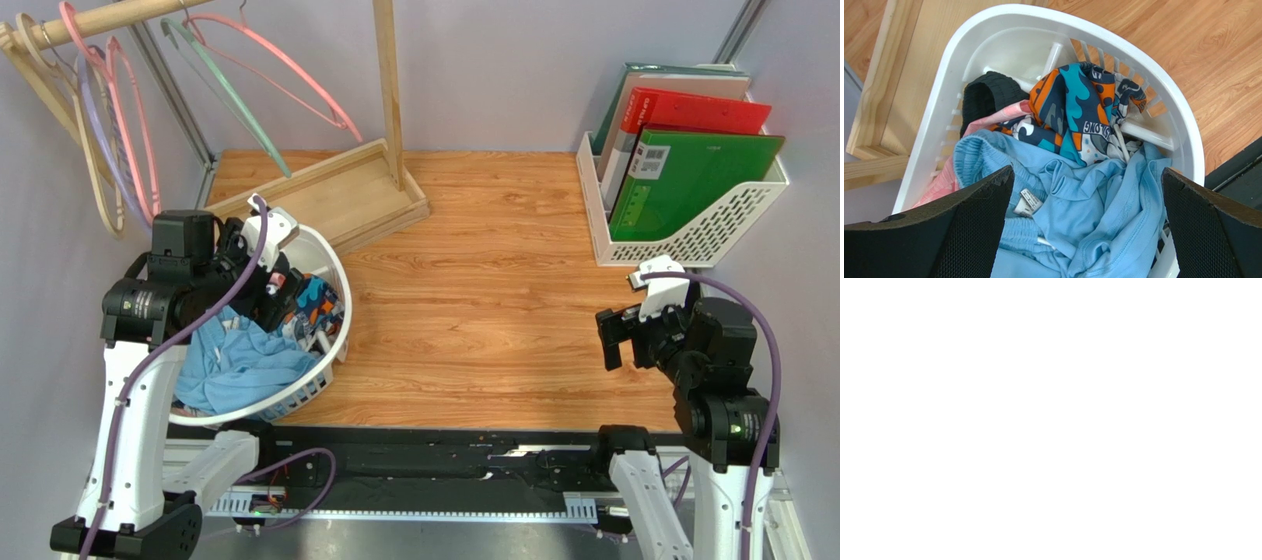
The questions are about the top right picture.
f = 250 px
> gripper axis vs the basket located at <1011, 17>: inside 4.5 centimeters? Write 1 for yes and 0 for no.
0
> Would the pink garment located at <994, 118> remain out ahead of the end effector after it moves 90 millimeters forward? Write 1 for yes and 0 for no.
1
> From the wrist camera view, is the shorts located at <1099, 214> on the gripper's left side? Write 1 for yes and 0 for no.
0
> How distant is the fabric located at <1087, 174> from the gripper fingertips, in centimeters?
roughly 17.7 centimeters
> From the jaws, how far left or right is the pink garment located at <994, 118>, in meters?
left: 0.119 meters
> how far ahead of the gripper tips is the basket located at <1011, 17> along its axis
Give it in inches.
roughly 8.2 inches
